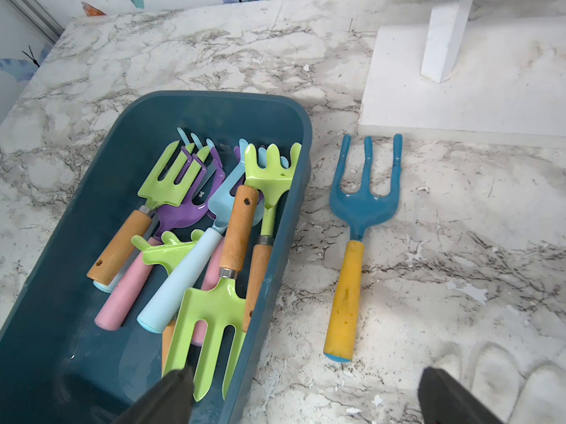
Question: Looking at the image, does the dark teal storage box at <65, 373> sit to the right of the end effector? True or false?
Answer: False

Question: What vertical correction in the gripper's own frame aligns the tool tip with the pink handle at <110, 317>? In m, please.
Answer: Down: 0.108 m

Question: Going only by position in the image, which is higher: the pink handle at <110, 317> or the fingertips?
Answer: The pink handle at <110, 317>

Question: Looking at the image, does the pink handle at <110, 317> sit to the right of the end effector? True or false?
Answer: False

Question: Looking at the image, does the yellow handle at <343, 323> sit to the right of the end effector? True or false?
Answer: True

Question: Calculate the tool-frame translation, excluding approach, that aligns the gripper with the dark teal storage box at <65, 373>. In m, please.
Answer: Left: 0.254 m, down: 0.168 m

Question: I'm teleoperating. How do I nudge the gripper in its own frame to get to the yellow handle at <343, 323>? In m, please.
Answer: Right: 0.037 m, down: 0.078 m, forward: 0.111 m

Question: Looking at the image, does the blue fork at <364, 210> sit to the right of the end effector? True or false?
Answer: True

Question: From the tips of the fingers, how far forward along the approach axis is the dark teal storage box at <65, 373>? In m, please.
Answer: Approximately 0.133 m

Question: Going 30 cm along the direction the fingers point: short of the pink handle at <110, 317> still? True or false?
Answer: False

